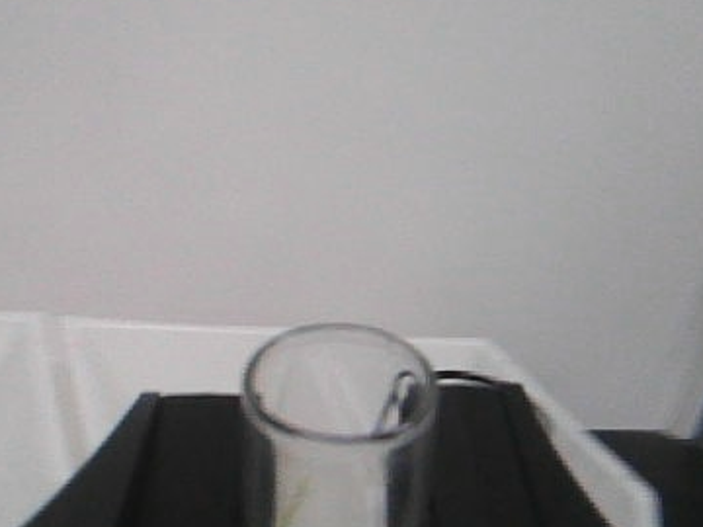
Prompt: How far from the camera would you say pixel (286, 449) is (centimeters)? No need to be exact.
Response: Roughly 9cm.

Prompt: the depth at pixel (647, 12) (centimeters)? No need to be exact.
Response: Roughly 70cm.

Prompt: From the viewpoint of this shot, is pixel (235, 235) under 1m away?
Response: Yes.

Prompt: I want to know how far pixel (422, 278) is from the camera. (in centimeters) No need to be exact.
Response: Roughly 72cm.

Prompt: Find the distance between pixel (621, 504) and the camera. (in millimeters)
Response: Roughly 573mm.

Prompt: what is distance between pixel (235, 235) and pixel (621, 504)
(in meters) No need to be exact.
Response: Roughly 0.29m.

